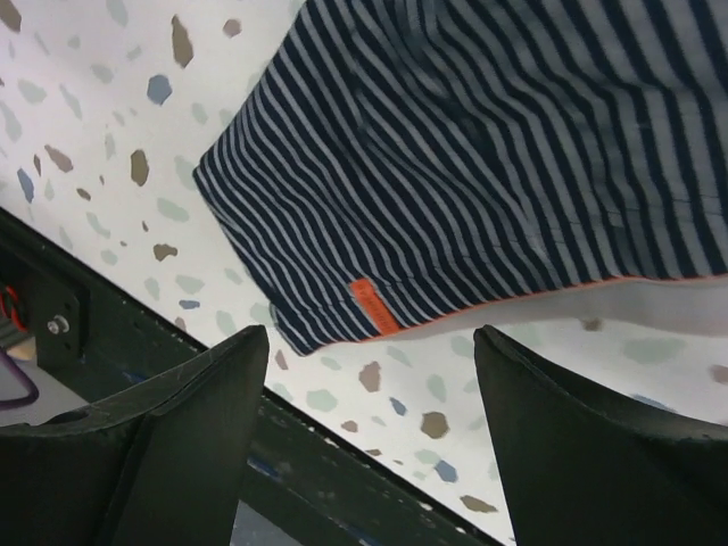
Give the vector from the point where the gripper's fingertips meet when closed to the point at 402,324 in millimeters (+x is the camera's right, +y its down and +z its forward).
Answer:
(14, 2, 46)

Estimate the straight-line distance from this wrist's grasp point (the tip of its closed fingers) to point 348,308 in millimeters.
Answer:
55

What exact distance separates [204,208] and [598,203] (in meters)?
0.179

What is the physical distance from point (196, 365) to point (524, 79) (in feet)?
0.396

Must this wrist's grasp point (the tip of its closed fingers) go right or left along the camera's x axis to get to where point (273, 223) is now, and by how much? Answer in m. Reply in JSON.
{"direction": "left", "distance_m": 0.043}

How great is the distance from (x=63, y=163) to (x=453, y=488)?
0.941 feet

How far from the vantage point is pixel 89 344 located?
1.040 feet

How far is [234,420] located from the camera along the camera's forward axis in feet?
0.374

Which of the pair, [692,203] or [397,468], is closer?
[692,203]

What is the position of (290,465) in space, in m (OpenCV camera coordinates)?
(-0.053, 0.120, 0.289)

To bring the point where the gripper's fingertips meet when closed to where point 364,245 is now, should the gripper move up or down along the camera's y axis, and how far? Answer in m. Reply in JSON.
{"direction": "up", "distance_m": 0.032}

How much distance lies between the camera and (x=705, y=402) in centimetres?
17.0

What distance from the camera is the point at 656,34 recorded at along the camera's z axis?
11.3 centimetres

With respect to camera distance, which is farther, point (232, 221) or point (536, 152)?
point (232, 221)

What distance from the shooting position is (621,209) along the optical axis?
0.138 meters

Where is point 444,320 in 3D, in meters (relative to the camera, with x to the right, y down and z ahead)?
(0.032, 0.018, 0.200)

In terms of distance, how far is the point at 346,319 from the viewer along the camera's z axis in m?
0.207

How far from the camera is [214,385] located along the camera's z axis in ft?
0.325

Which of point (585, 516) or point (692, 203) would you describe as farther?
point (692, 203)

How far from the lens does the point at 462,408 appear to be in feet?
0.715

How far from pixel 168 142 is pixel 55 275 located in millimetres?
147

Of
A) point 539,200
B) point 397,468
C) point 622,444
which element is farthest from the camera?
point 397,468

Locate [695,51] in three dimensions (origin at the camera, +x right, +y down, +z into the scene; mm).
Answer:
(81, -58, 112)

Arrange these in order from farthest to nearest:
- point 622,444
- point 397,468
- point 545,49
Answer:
point 397,468
point 545,49
point 622,444

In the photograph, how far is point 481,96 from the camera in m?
0.140

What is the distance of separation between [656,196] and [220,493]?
0.470 feet

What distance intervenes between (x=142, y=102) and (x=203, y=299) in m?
0.107
